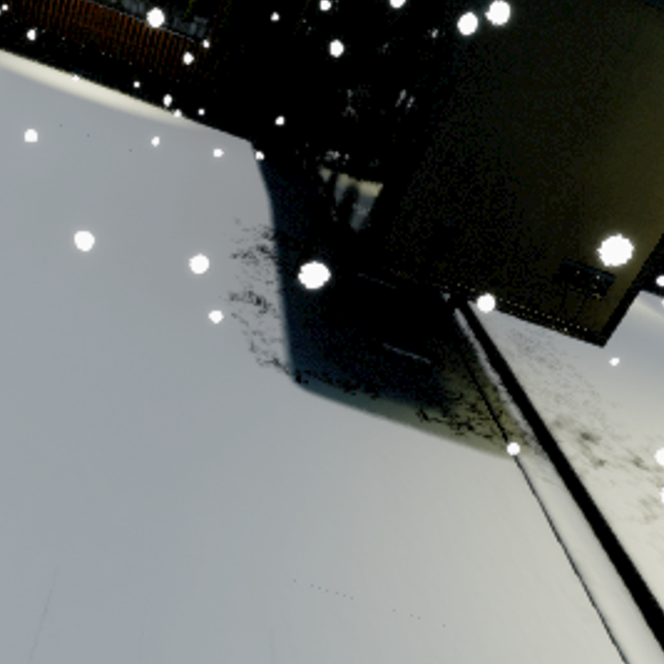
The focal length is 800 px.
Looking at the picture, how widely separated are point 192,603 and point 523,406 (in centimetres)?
606

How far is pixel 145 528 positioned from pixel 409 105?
15.2 ft

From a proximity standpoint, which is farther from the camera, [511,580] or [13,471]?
[511,580]

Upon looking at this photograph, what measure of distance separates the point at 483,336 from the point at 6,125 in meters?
7.92

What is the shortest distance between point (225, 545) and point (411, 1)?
6.40 meters

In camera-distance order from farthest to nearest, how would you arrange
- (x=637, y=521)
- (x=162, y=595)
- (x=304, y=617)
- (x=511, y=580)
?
(x=637, y=521) → (x=511, y=580) → (x=304, y=617) → (x=162, y=595)

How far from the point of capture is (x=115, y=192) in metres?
11.5

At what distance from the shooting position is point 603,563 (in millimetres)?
7419

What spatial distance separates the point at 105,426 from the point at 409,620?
8.94 feet

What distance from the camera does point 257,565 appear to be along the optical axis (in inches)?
212

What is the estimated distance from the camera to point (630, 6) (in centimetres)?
736

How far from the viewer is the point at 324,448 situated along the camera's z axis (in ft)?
24.0

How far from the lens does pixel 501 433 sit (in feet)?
30.6

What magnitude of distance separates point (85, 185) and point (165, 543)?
747 centimetres

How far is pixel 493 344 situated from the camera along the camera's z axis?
1130 centimetres

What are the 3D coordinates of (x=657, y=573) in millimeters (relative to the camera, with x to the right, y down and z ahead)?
(2688, 2086, 7163)

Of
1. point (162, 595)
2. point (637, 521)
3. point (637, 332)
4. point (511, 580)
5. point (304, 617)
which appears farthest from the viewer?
point (637, 332)

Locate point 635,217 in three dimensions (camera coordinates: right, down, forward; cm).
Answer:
(260, -94, 799)

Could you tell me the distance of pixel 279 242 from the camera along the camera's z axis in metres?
12.5

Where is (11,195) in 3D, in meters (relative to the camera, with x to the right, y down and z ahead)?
(-4.06, -1.72, 9.79)

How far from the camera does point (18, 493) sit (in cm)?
496

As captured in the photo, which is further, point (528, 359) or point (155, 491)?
point (528, 359)

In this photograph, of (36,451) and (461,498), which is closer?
(36,451)
